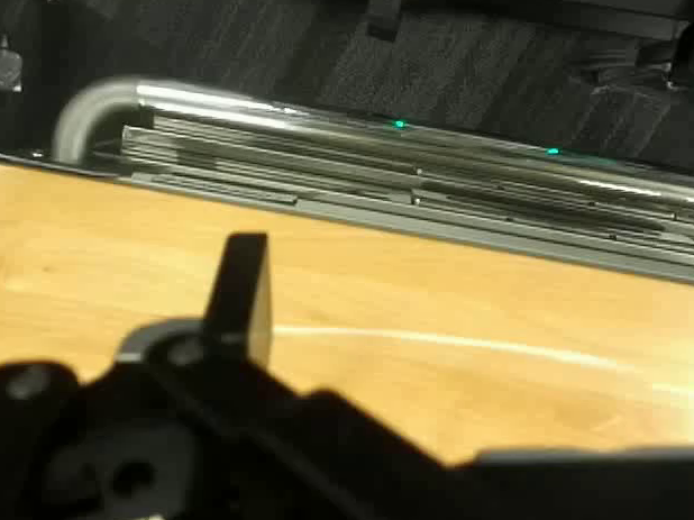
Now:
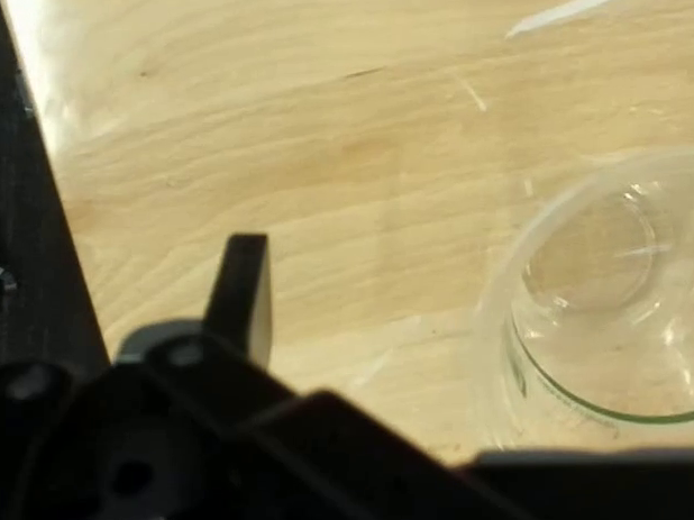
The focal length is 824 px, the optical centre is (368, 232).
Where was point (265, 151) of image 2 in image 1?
[97, 332]
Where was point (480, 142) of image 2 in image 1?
hidden
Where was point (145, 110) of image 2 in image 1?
[42, 287]
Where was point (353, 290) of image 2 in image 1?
hidden
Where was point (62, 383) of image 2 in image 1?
on the gripper
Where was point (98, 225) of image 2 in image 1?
out of view
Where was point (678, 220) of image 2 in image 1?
hidden
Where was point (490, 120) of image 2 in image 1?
hidden
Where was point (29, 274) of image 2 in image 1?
out of view
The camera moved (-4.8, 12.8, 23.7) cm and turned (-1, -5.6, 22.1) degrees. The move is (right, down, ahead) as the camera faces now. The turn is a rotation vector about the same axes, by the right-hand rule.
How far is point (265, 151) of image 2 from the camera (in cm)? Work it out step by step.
Same point in image 1: (97, 332)
Lens distortion: small
Without the rotation = (97, 332) rotated by (1, 5.6, -22.1) degrees = (235, 392)
Parallax in y = 392 − 151 = 241 px
Pixels from centre = 392 − 232 = 160 px
Depth = (focal length × move down − pixels from centre × move ahead) / parallax = (824 × 12.8 − 160 × 23.7) / 241 = (10547.2 − 3792) / 241 = 6755.2 / 241 = 28.0 cm
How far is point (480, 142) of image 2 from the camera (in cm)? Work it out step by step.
Same point in image 1: hidden, so can't triangulate
Estimated depth ≈ 27.4 cm
